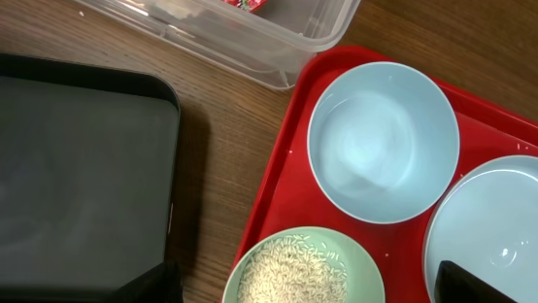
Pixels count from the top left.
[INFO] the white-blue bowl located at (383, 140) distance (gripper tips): 8.0 inches
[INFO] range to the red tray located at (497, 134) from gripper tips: 11.0 inches
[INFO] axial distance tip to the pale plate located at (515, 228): 7.0 inches
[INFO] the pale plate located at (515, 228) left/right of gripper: right
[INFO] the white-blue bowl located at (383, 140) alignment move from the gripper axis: right 2.5 inches, down 1.2 inches
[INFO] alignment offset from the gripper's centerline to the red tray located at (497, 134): right 7.0 inches, down 1.3 inches
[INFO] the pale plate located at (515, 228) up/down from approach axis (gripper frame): down 4.6 inches
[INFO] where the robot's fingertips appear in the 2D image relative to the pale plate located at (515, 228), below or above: below
